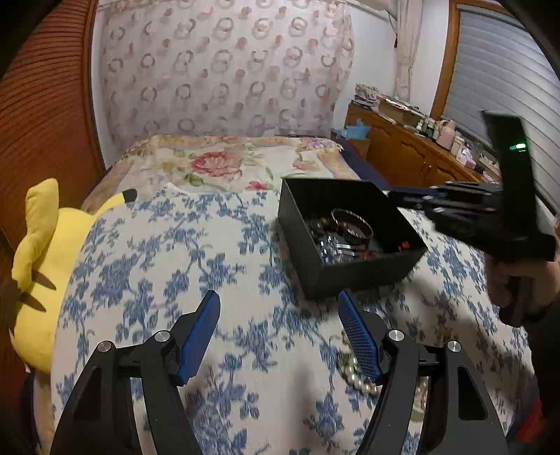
the surface at [191, 274] depth (centimetres): 20
the surface at [110, 330] depth (centimetres): 14
the surface at [246, 321] depth (centimetres): 17
